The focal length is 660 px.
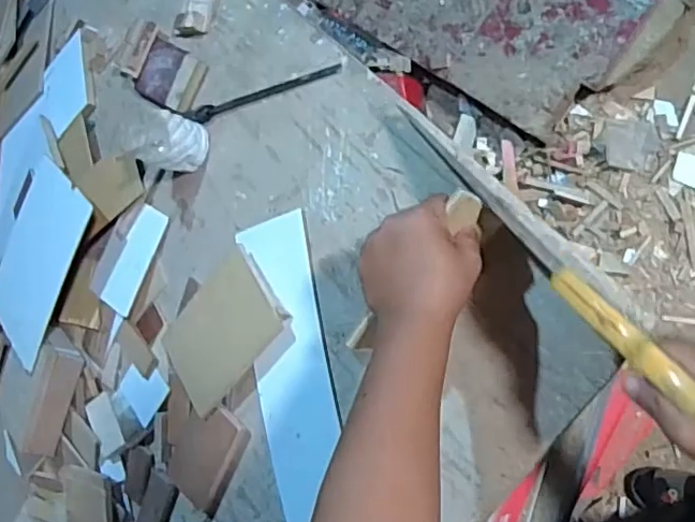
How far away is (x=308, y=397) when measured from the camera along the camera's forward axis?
2.283 feet

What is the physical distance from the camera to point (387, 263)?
493 millimetres

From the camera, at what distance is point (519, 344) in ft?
1.89

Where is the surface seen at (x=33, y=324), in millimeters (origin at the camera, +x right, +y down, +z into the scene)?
(-448, 88, 850)

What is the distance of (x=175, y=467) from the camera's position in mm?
795

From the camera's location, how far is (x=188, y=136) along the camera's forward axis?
79.7 cm

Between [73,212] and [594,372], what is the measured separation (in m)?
0.68

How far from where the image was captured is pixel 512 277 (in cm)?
58.2

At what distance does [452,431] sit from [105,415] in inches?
20.50

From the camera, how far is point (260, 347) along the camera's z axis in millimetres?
731

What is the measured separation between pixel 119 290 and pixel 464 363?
0.51 meters

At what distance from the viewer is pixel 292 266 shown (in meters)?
0.72

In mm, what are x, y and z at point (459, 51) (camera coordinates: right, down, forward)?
(222, -438, 1323)

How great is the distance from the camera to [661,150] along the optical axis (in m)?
1.15

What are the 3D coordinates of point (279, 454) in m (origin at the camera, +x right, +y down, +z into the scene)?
(-0.082, 0.212, 0.712)
